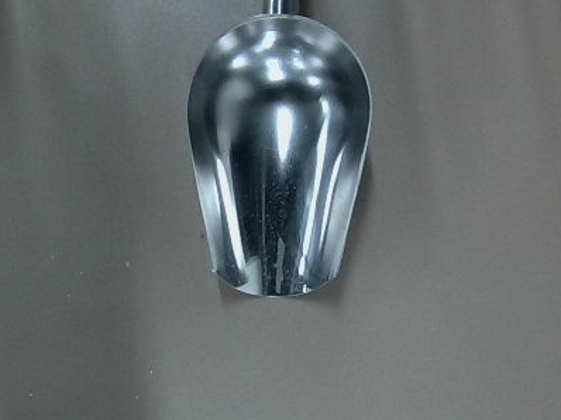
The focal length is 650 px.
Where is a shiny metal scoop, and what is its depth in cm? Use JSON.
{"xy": [279, 110], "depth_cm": 33.7}
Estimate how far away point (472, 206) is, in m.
0.37
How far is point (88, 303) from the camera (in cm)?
37.4
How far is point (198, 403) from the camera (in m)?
0.37
